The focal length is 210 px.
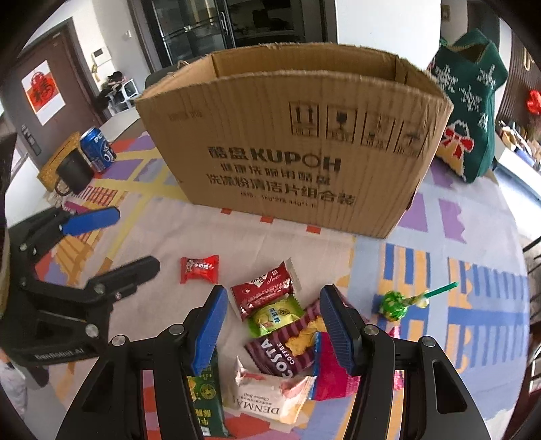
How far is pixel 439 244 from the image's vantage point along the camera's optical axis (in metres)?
0.18

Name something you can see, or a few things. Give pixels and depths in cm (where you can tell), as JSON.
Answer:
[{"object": "open cardboard box", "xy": [294, 149], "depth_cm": 12.9}, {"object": "green lollipop", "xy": [396, 305], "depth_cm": 13.5}, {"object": "small red candy", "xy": [200, 269], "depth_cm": 18.4}, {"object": "blue Pepsi can", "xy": [98, 149]}, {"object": "green packet", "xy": [276, 315], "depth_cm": 14.8}, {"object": "yellow box", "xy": [56, 162]}]

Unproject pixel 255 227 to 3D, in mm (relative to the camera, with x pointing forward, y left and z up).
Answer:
(216, 19, 5)

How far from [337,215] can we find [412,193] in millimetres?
71

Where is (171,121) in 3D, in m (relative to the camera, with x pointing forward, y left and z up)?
(0.132, 0.079, 0.087)

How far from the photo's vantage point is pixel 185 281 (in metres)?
0.19

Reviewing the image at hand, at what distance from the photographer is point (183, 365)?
0.06 meters

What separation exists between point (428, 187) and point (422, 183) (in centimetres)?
1.0

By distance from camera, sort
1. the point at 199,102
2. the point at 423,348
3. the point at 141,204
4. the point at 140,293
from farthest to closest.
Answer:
the point at 141,204 > the point at 140,293 > the point at 199,102 > the point at 423,348

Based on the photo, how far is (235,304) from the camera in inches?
6.91

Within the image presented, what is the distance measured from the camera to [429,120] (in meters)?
0.07

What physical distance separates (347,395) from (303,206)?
0.529 feet

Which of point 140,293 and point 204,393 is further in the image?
point 140,293

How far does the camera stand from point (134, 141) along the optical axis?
41.3cm

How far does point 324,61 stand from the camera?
6.55 inches

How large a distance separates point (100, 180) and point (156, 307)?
37.8 centimetres

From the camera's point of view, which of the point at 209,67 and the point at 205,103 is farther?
the point at 209,67

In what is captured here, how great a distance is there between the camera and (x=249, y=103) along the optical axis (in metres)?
0.11
